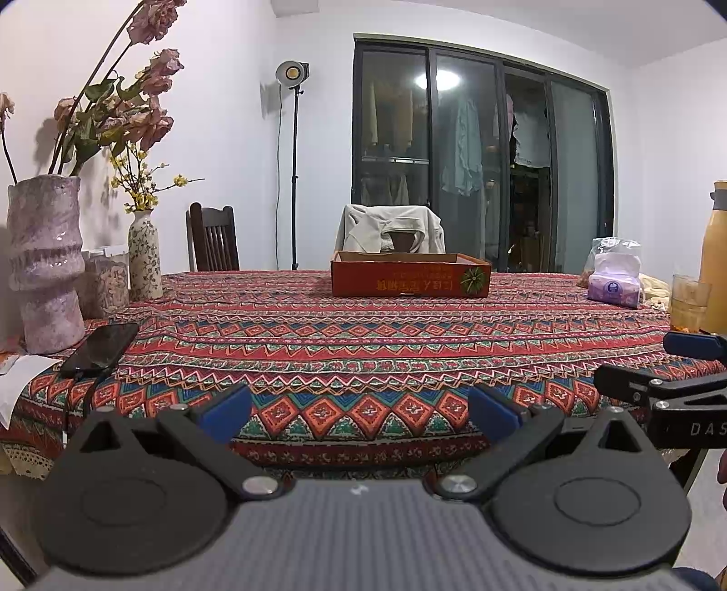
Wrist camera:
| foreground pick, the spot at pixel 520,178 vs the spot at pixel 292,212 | The spot at pixel 292,212 |
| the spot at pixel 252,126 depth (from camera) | 1.6 m |
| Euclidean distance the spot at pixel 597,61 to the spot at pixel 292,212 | 3.1 m |
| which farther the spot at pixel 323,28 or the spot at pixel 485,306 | The spot at pixel 323,28 |
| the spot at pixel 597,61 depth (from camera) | 1.9 m |
